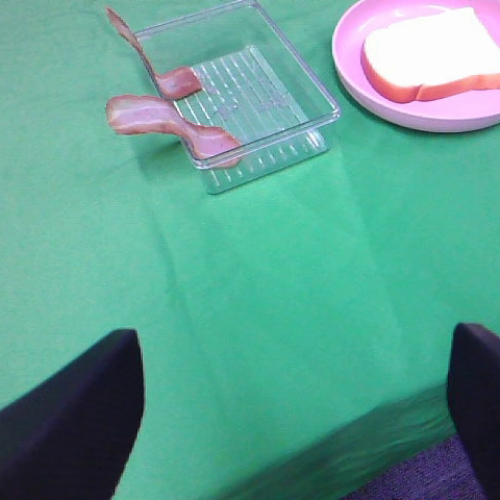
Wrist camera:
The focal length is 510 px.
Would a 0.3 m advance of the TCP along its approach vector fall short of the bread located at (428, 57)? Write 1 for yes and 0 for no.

1

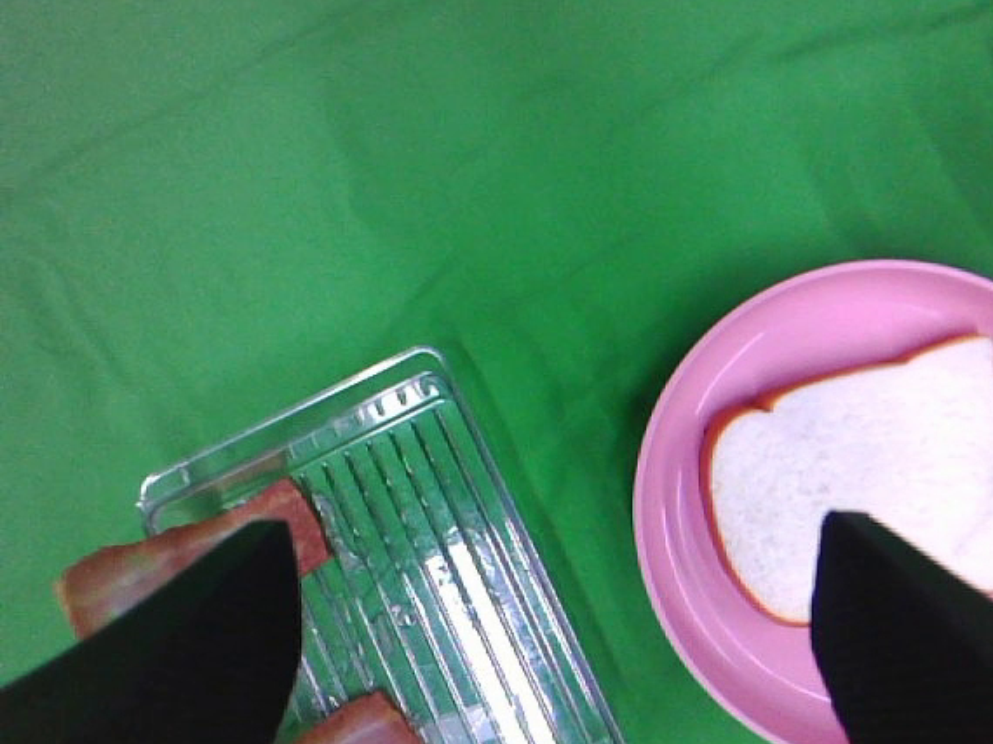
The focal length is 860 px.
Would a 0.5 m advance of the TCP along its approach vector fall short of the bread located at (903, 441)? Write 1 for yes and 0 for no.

0

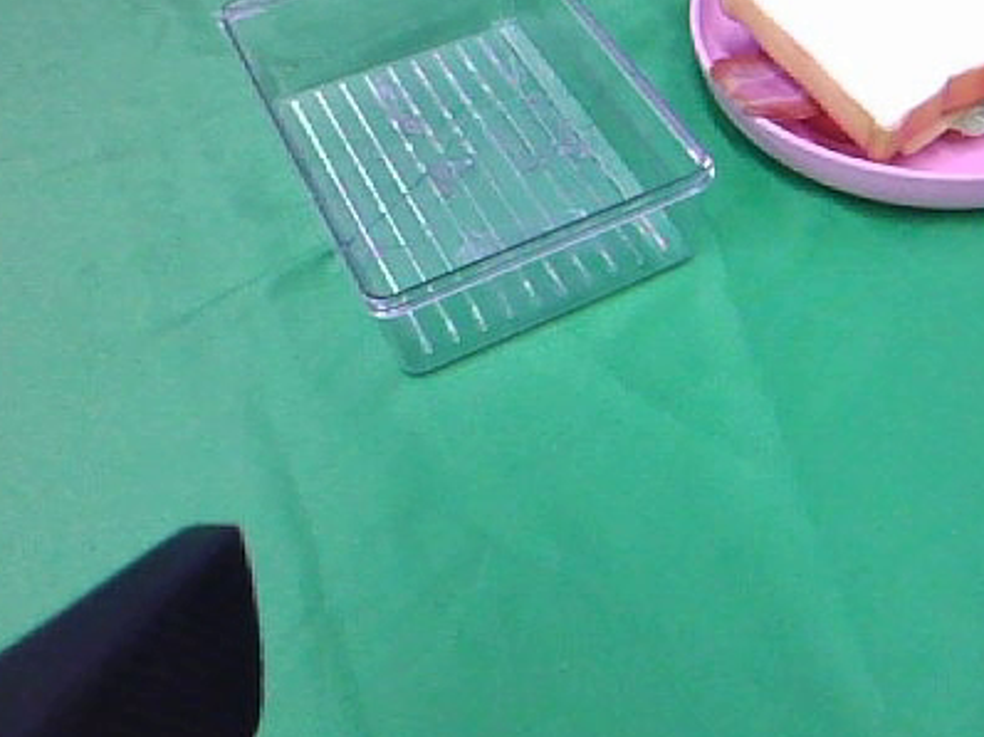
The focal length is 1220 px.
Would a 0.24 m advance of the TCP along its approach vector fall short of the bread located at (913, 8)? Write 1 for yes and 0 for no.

1

